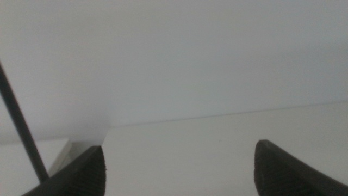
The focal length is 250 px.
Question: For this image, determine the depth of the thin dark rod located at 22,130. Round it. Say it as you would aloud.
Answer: Forty-two centimetres

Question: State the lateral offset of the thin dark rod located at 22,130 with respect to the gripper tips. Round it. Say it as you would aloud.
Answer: Twenty-six centimetres left

